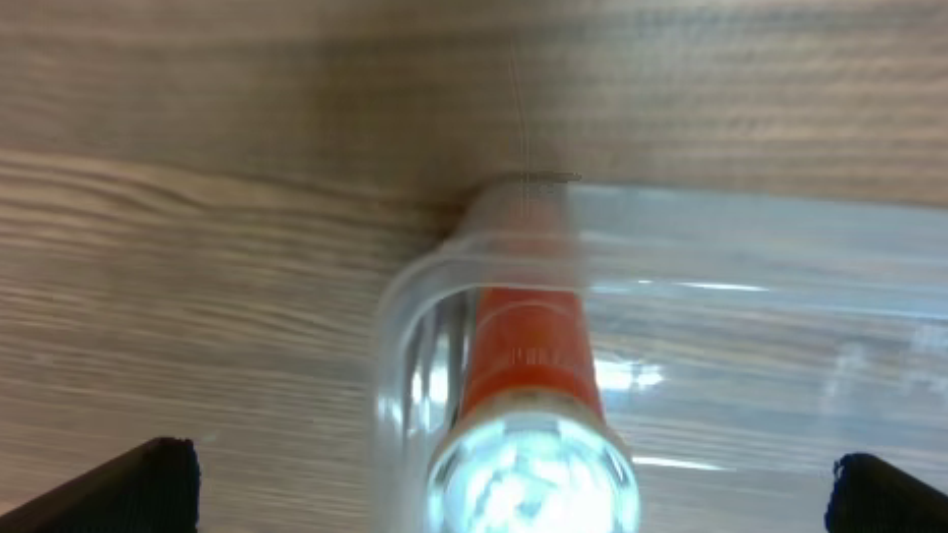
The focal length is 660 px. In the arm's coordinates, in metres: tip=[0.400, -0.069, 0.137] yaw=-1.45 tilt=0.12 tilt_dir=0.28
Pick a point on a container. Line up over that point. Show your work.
Container: pixel (818, 330)
Spot straight below the gripper: (506, 444)
Error right in the picture ≈ 0.113 m
Error up in the picture ≈ -0.046 m (as if seen from straight overhead; perspective puts the point's pixel above the landing spot)
Picture right, in the arm's axes = (cos(yaw), sin(yaw)) = (cos(-1.45), sin(-1.45)) = (0.121, -0.993)
Picture up, in the arm's axes = (-sin(yaw), cos(yaw)) = (0.993, 0.121)
Move = error right · picture right + error up · picture up = 0.113 · (0.121, -0.993) + (-0.046) · (0.993, 0.121) = (-0.032, -0.118) m
Goal = tip + move = (0.400, -0.069) + (-0.032, -0.118) = (0.368, -0.187) m
Distance to move = √((-0.032)² + (-0.118)²) = 0.122 m
Lined up before moving (within 0.02 m)? 0.122 ≥ 0.02, so no
